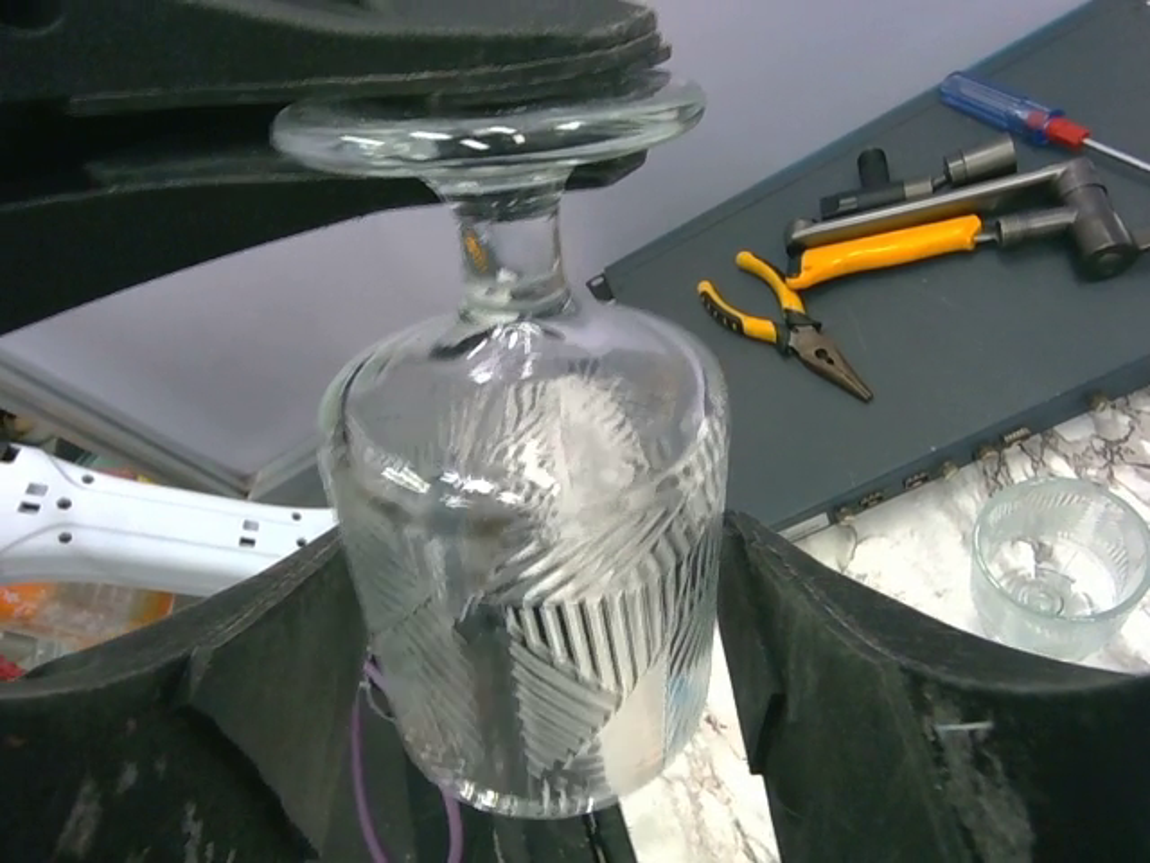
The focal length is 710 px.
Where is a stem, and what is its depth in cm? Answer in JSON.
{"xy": [509, 223], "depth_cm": 9.5}
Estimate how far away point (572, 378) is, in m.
0.098
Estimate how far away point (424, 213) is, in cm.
59.4
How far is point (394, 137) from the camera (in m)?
0.086
